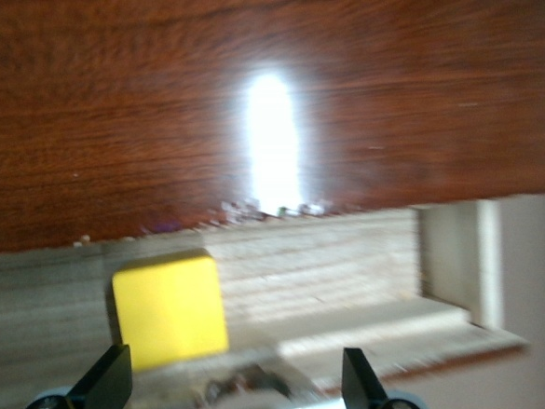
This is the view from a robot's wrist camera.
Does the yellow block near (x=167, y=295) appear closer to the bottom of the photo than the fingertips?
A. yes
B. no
B
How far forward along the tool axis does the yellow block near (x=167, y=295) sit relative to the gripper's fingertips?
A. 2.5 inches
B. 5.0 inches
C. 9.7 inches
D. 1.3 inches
D
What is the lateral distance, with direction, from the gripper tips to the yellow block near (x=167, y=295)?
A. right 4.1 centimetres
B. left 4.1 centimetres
B
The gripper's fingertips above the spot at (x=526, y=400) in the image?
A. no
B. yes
B
